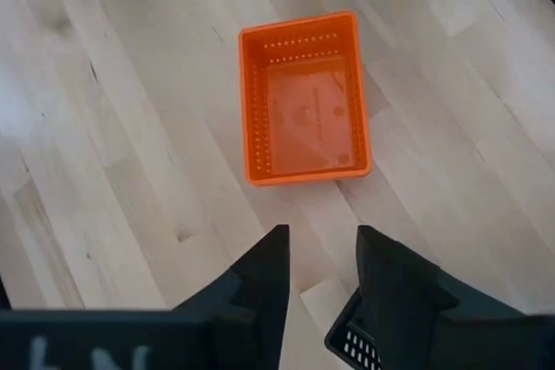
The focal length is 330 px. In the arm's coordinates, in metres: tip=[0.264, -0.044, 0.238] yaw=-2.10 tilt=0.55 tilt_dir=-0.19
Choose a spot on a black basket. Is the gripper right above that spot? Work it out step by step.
Black basket: at (347, 340)
Where the gripper would land: (347, 236)
Gap right in the picture ≈ -0.001 m
Gap up in the picture ≈ -0.103 m
Picture right, in the arm's axes = (cos(yaw), sin(yaw)) = (cos(-2.10), sin(-2.10)) = (-0.505, -0.863)
Picture up, in the arm's axes = (-sin(yaw), cos(yaw)) = (0.863, -0.505)
Move = gap right × picture right + gap up × picture up = -0.001 × (-0.505, -0.863) + (-0.103) × (0.863, -0.505) = (-0.088, 0.053) m
New position = tip + move = (0.264, -0.044) + (-0.088, 0.053) = (0.176, 0.009) m
Length of the move = √((-0.088)² + 0.053²) = 0.103 m
Lined up (within 0.02 m)? 0.103 ≥ 0.02, so no
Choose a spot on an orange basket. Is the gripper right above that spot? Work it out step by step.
Orange basket: at (304, 112)
Where the gripper would land: (347, 236)
Gap right in the picture ≈ -0.041 m
Gap up in the picture ≈ 0.130 m
Picture right, in the arm's axes = (cos(yaw), sin(yaw)) = (cos(-2.10), sin(-2.10)) = (-0.505, -0.863)
Picture up, in the arm's axes = (-sin(yaw), cos(yaw)) = (0.863, -0.505)
Move = gap right × picture right + gap up × picture up = -0.041 × (-0.505, -0.863) + 0.130 × (0.863, -0.505) = (0.133, -0.030) m
New position = tip + move = (0.264, -0.044) + (0.133, -0.030) = (0.397, -0.074) m
Length of the move = √(0.133² + (-0.030)²) = 0.136 m
Lined up (within 0.02 m)? 0.136 ≥ 0.02, so no
